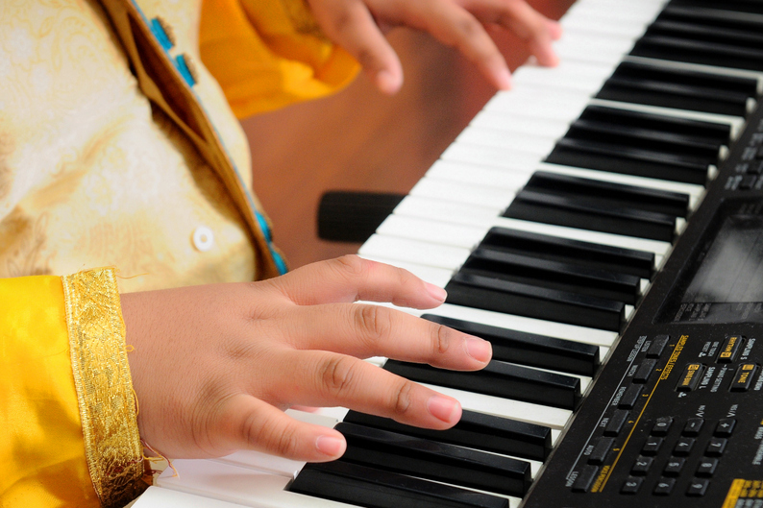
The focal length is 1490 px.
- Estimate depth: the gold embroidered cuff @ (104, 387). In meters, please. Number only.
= 0.568
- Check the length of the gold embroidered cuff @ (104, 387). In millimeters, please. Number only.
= 92
